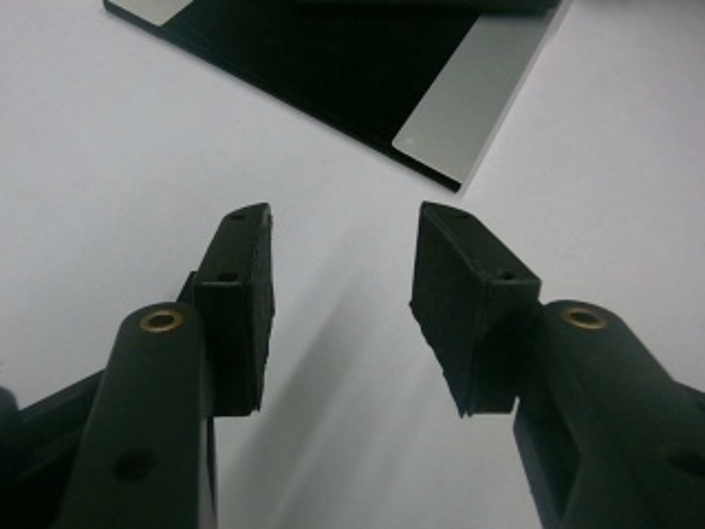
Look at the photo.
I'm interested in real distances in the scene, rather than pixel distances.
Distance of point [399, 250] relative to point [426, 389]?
~1.8 inches
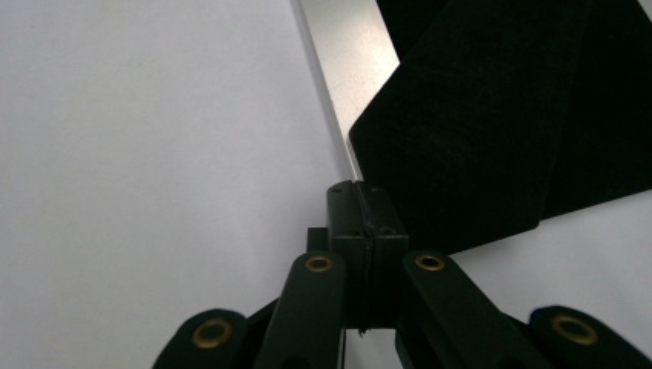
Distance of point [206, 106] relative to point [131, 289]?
~2.6 inches
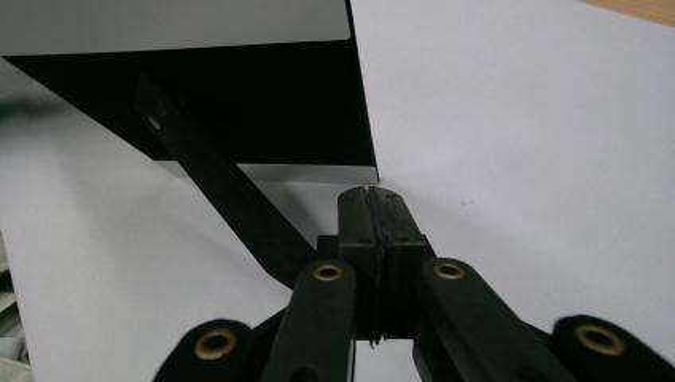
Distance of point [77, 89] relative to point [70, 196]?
~5.1 inches
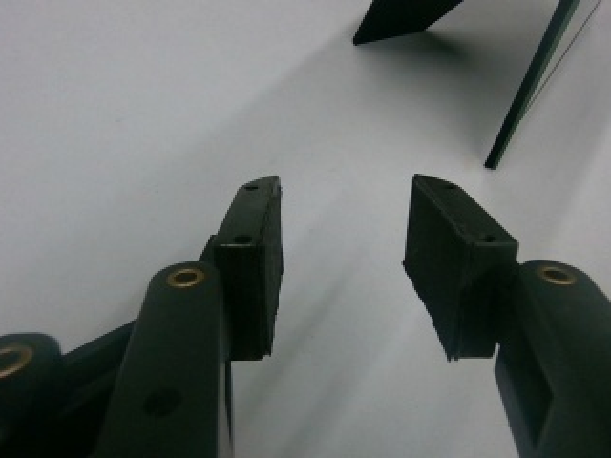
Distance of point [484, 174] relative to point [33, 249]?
~7.1 inches
